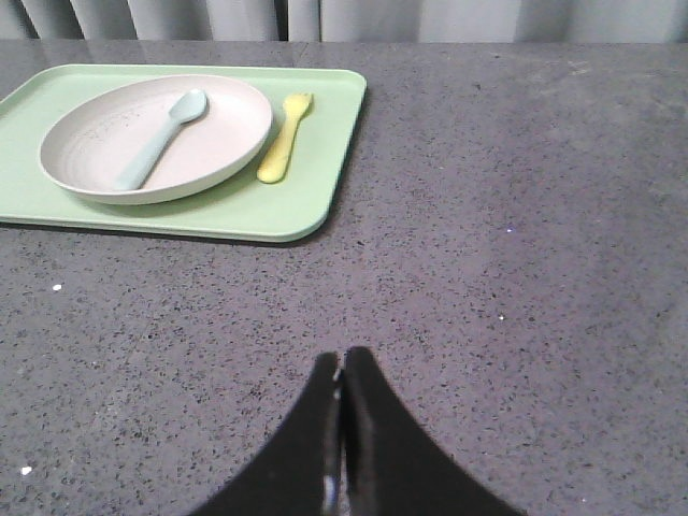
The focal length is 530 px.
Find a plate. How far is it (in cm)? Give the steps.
Pixel: (87, 149)
Opposite edges: (41, 163), (271, 117)
Apparent size = √((271 − 41)² + (163 − 117)²) = 235 px
True size ≈ 19.1 cm
Distance from the camera = focal length × true size ÷ apparent size = 530 × 19.1 ÷ 235 = 43.1 cm
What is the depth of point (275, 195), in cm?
42.5
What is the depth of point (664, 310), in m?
0.32
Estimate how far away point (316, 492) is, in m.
0.07
